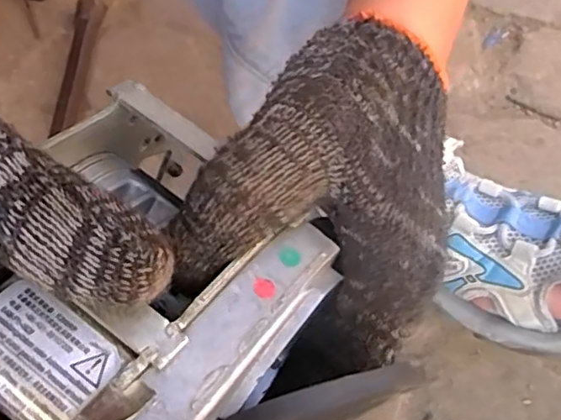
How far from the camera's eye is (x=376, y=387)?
0.144m

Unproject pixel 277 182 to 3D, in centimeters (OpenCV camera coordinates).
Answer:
(-0.1, -0.7, 15.1)

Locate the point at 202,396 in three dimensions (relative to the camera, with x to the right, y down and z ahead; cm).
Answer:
(-1.8, 4.2, 13.4)

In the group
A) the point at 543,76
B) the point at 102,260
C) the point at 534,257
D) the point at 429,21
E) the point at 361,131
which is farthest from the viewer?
the point at 543,76

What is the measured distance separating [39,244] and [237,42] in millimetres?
179

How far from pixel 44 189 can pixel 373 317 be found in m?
0.099

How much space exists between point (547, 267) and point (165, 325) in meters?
0.251

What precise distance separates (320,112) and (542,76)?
19.10 inches

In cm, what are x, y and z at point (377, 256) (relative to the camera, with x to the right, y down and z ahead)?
(2.8, 1.4, 17.2)

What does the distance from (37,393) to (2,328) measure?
0.018m

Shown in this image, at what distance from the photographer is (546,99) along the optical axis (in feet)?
1.827

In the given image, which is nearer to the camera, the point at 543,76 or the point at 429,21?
the point at 429,21

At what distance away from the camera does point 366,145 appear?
16.7cm

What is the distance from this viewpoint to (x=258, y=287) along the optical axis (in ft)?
0.502

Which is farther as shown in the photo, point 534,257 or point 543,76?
point 543,76

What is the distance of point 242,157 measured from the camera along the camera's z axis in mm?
151

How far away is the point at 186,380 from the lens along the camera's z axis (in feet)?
0.445

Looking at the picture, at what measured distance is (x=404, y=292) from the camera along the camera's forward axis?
17.5 cm

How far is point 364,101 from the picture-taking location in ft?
0.564

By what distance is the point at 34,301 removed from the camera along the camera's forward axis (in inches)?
5.56

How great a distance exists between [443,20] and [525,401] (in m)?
0.334

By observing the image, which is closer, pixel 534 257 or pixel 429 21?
pixel 429 21

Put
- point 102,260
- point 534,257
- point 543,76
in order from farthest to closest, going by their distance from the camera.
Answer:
point 543,76, point 534,257, point 102,260
